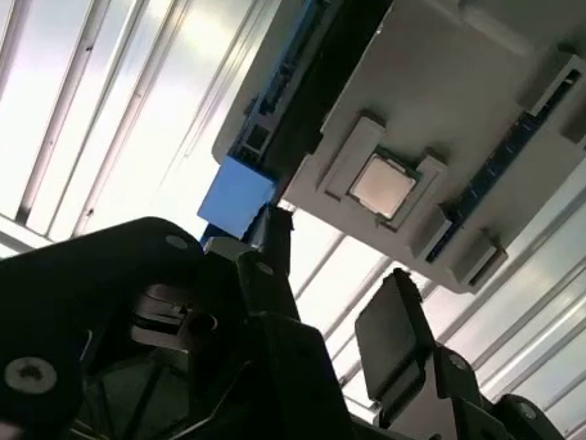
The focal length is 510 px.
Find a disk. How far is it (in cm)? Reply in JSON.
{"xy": [240, 196], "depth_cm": 18.3}
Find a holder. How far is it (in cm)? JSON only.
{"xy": [494, 67], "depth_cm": 29.4}
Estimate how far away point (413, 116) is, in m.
0.309
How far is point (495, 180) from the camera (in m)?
0.304
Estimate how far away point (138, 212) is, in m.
0.363
